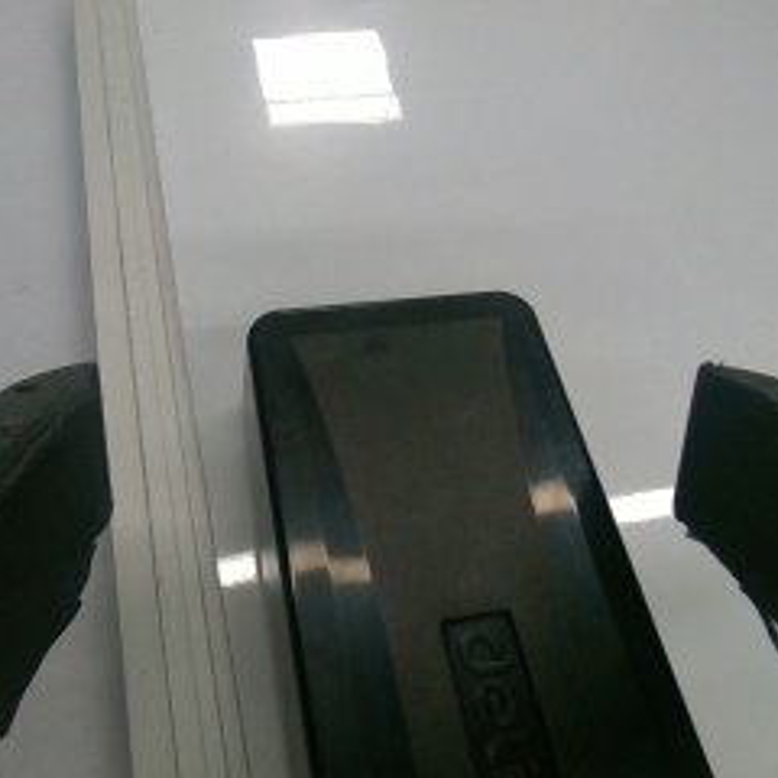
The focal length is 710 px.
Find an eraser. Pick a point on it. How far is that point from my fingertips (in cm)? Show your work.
Where the fingertips would meet: at (380, 436), depth ≈ 11.4 cm
Eraser: at (445, 536), depth ≈ 9.7 cm
Forward = object depth - fingertip depth = 9.7 - 11.4 = -1.7 cm
Right of the fingertips ≈ 0.8 cm
Down from the fingertips ≈ 1.3 cm
Distance = √(forward² + right² + down²) = √((-1.7)² + 0.8² + 1.3²) = 2.3 cm
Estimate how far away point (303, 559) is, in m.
0.094
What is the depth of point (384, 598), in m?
0.092
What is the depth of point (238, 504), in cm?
13.4
